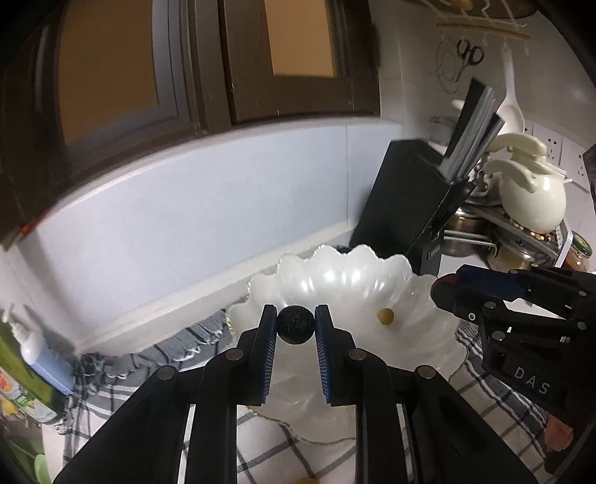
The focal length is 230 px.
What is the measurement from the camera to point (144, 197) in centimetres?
23.3

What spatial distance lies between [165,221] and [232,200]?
0.098 m

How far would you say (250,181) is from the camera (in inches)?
12.09

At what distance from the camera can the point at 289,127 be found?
0.312 metres

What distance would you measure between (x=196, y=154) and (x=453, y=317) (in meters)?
0.378

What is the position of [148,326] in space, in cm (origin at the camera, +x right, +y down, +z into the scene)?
(-22.9, 11.4, 29.2)

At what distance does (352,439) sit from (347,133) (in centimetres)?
42.8

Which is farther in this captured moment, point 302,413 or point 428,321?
point 428,321

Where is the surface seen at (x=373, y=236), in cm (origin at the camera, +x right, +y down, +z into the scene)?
(13.3, -2.8, 37.4)

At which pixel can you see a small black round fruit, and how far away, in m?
[296,325], 0.115 m

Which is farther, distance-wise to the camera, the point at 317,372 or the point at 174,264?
the point at 174,264

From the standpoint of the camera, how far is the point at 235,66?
25.8 centimetres

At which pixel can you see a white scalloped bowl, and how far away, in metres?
(350, 276), 0.349 metres

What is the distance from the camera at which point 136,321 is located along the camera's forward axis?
0.285 metres

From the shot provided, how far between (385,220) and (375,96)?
33.2cm

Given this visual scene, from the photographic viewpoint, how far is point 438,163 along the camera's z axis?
0.770ft

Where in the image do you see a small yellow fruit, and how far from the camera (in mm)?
(386, 317), 293 mm

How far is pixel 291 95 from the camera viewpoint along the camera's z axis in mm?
333

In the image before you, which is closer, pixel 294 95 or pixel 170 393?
pixel 170 393

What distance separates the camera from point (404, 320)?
11.36 inches

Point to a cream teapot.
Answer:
(529, 197)
